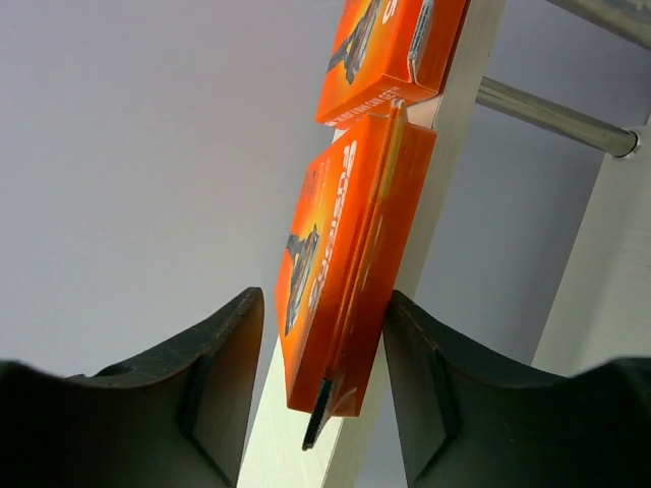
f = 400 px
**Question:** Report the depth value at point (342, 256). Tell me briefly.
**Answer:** From the lens, point (342, 256) is about 12.3 cm away.

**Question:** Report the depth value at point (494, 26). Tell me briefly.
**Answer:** From the lens, point (494, 26) is about 16.1 cm away.

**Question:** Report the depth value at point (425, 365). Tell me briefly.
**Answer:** From the lens, point (425, 365) is about 8.4 cm away.

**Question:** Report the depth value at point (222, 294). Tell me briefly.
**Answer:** From the lens, point (222, 294) is about 39.6 cm away.

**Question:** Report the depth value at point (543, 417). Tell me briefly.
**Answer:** From the lens, point (543, 417) is about 4.4 cm away.

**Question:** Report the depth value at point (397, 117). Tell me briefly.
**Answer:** From the lens, point (397, 117) is about 11.7 cm away.

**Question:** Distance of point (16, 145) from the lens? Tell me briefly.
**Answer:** The z-distance from the camera to point (16, 145) is 34.2 cm.

